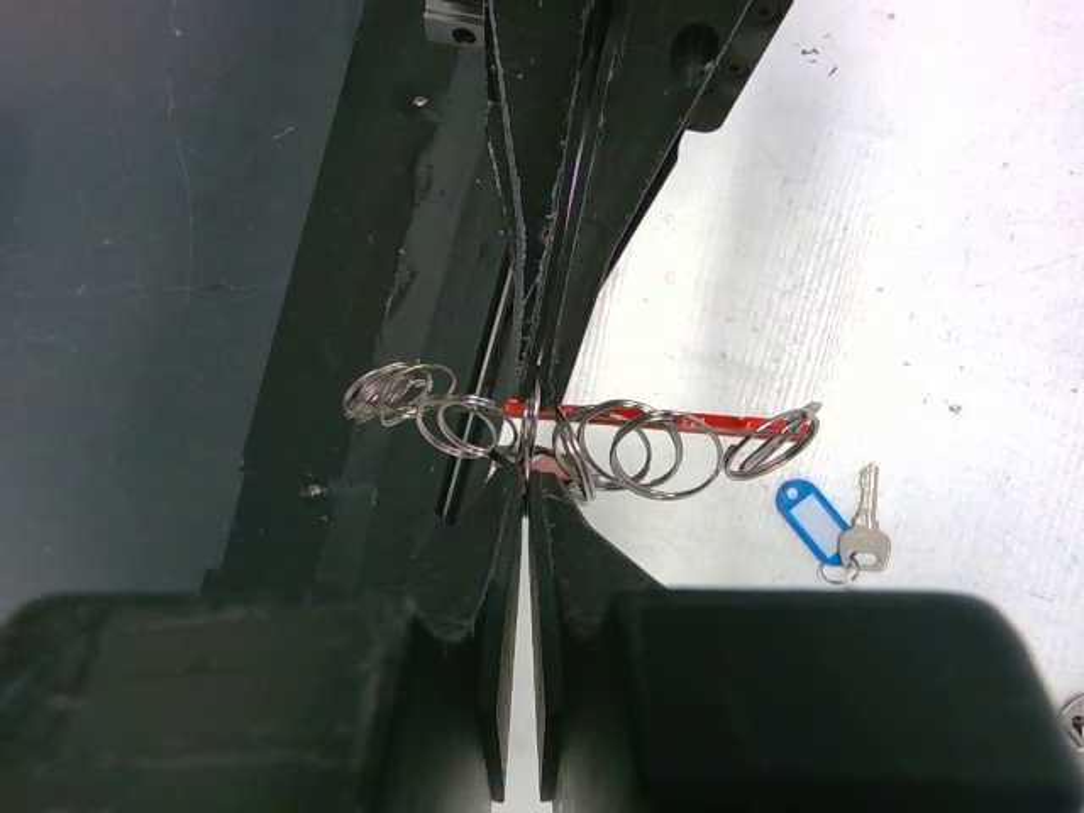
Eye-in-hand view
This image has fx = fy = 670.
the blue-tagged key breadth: 2.1 centimeters.
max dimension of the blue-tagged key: 4.1 centimeters.
